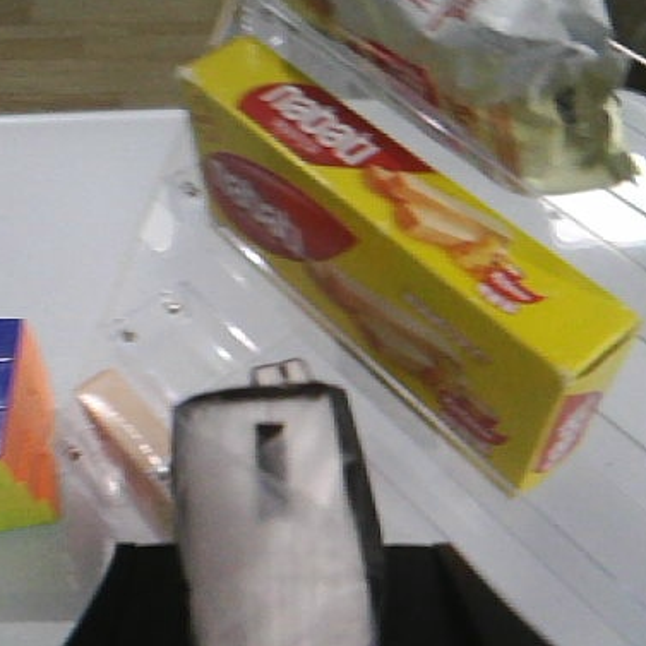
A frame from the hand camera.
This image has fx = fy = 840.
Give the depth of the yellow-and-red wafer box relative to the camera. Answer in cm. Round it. Somewhere near 28 centimetres.
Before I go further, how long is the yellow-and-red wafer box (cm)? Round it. I'd guess 20 centimetres.
